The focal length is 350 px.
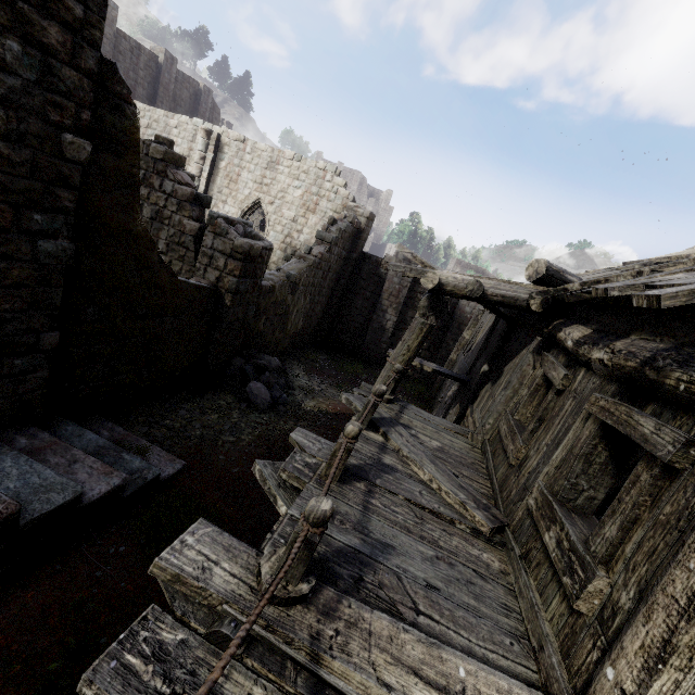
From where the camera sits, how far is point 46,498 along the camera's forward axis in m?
4.20

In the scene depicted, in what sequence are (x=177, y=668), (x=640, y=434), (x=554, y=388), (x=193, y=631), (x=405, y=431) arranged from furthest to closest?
(x=405, y=431) → (x=554, y=388) → (x=640, y=434) → (x=193, y=631) → (x=177, y=668)

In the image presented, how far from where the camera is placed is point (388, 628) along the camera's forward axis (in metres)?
2.53

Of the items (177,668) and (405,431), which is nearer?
(177,668)

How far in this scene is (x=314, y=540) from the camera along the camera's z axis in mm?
2453

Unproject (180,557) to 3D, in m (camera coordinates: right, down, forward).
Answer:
(-1.24, 1.56, 2.58)

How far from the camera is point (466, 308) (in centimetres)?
1911

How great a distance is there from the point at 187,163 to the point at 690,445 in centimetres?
2422

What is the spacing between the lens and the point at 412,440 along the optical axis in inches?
217

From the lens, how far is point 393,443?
5281 mm

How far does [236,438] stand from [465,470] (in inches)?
214

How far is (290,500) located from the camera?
390cm

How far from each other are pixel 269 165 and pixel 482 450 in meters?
18.4

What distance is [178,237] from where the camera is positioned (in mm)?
9977

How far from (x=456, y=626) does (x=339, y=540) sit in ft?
3.75

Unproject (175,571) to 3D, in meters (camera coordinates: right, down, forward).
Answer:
(-1.23, 1.60, 2.47)

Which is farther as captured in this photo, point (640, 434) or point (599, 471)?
point (599, 471)

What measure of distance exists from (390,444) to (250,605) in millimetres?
3212

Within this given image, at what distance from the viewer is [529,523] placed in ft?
12.4

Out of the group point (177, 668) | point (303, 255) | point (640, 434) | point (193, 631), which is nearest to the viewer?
point (177, 668)

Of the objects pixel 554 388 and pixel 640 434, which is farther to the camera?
pixel 554 388

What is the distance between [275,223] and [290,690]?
19616mm

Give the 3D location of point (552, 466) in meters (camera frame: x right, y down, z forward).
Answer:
(2.30, 1.33, 3.90)
